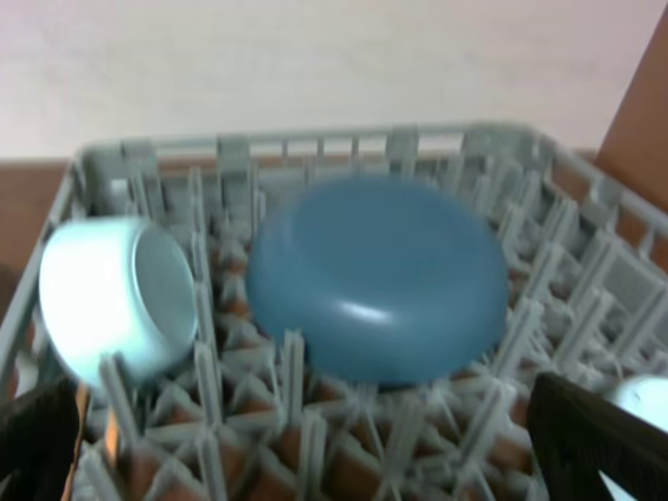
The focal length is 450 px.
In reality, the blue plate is 17.6 cm wide.
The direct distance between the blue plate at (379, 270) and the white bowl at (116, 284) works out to 15.8 cm.
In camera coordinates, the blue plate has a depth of 28.8 cm.
